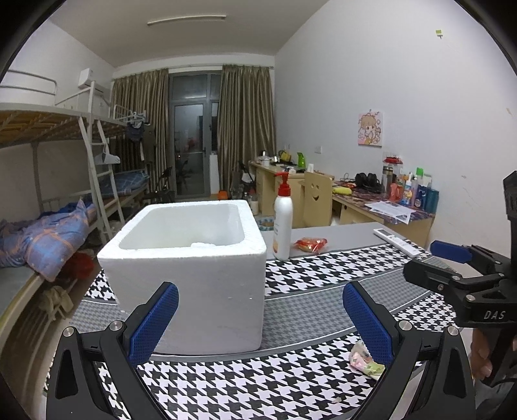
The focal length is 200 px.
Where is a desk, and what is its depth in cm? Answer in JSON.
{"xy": [323, 310], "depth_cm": 30.7}
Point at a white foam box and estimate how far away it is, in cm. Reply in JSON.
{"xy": [190, 274], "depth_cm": 16.8}
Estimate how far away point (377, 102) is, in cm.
119.4
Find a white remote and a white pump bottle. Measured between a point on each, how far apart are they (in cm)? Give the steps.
White remote: pixel (399, 242), depth ~ 49.8 cm
White pump bottle: pixel (282, 223), depth ~ 42.5 cm
Gap in the image plane ~ 37.9 cm
Depth gap = 49.8 - 42.5 = 7.3 cm
Straight-line distance = sqrt(gap in the image plane**2 + depth gap**2) = sqrt(37.9**2 + 7.3**2) = 38.6 cm
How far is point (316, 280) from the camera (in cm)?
38.6
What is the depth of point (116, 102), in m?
2.594
